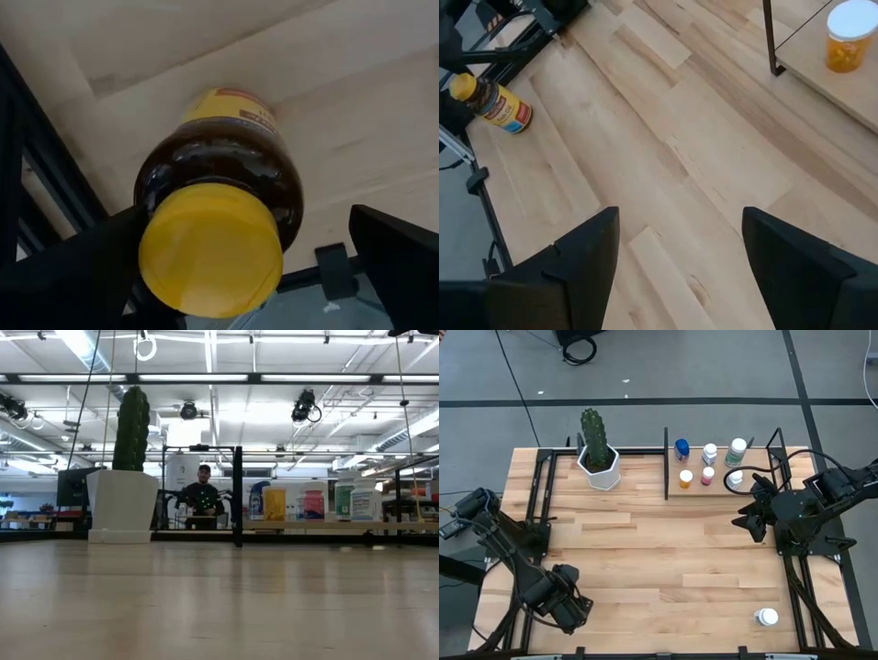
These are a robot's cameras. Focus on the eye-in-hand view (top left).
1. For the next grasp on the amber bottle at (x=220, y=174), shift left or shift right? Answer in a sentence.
In the photo, the amber bottle at (x=220, y=174) is found to the left of the gripper.
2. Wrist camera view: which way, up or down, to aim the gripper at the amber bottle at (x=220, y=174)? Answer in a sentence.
To be aimed dead at the amber bottle at (x=220, y=174), I should move in my camera view up.
